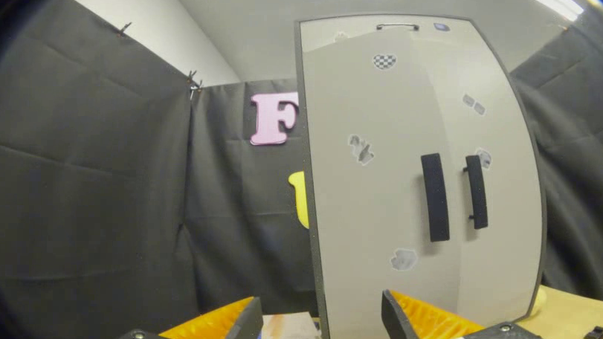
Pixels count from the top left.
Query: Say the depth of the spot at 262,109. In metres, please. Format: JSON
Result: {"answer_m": 1.31}
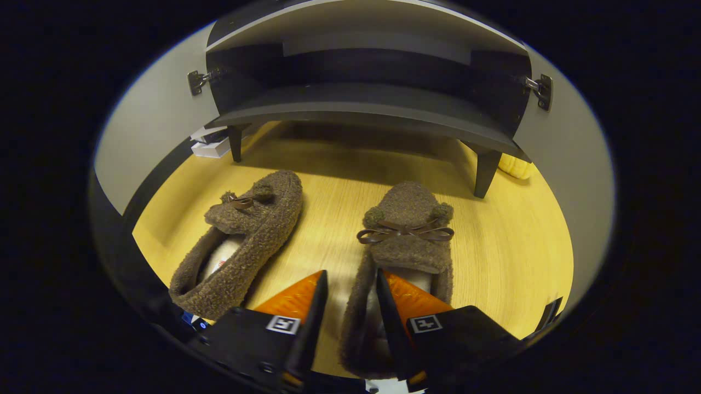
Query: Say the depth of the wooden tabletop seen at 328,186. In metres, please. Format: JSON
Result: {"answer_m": 0.25}
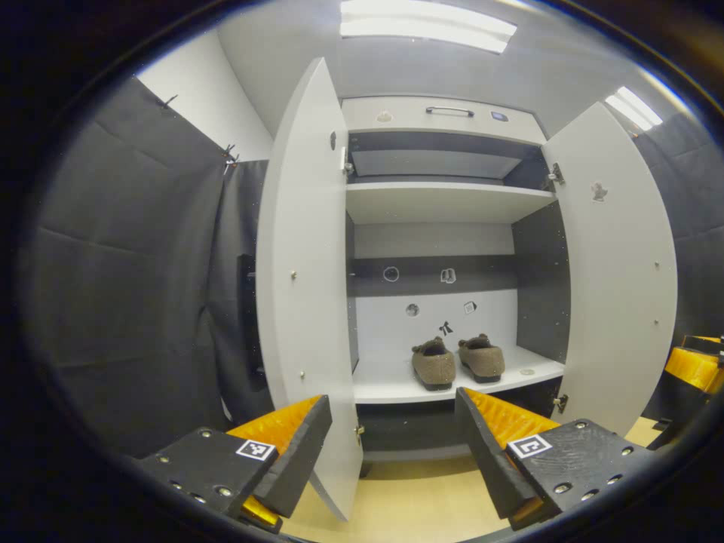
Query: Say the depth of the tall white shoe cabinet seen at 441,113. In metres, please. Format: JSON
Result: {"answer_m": 0.44}
